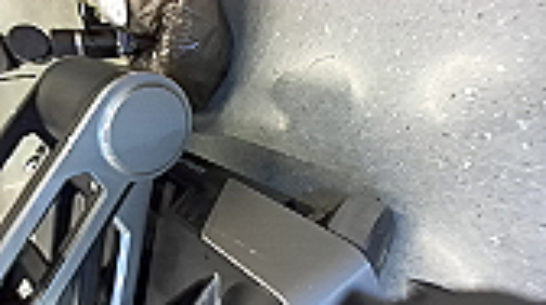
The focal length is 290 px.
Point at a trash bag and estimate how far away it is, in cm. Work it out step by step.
Pixel: (186, 24)
Endpoints: (144, 55), (229, 55)
Apparent span = 229 - 144 = 85 px
Actual span: about 14.8 cm
Depth = focal length * actual span / apparent span = 290 * 14.8 / 85 = 50.5 cm
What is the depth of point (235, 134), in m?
0.62
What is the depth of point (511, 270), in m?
0.36
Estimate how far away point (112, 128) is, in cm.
28.6
